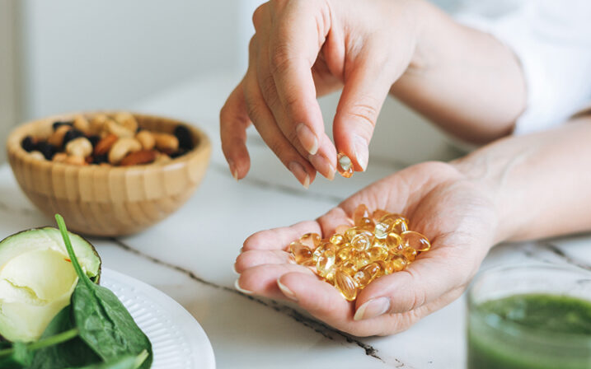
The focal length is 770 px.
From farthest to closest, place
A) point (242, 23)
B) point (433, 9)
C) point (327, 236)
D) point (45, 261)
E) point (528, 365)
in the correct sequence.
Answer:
point (242, 23)
point (433, 9)
point (327, 236)
point (45, 261)
point (528, 365)

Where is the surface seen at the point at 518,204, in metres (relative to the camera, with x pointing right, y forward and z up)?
(0.26, 0.89, -0.02)

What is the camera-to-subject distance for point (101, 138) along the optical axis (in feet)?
3.26

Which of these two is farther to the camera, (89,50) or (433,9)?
(89,50)

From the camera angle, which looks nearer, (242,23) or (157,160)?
(157,160)

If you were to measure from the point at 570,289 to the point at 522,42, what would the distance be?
0.77 meters

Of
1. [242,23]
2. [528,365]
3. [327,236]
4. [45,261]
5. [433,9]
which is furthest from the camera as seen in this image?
[242,23]

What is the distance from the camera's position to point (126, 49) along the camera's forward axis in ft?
8.30

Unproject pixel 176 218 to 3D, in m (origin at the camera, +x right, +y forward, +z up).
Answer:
(-0.16, 1.03, -0.05)

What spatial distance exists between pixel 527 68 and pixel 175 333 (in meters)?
0.76

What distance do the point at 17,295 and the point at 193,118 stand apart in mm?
825

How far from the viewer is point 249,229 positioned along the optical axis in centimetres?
100

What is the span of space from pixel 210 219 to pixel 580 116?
21.7 inches

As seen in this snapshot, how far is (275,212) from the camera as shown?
1.05m

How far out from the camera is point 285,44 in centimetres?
77

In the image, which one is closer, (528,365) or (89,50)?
(528,365)

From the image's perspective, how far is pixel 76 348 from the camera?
1.92 feet

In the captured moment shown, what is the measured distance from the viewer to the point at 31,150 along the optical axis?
0.95m

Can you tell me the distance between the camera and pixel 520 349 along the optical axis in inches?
18.0

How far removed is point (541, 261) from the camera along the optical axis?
35.2 inches

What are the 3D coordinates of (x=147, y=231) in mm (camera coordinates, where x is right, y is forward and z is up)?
(-185, 984, -58)

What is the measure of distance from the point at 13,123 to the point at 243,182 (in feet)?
6.09

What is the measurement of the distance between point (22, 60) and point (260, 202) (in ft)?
6.03
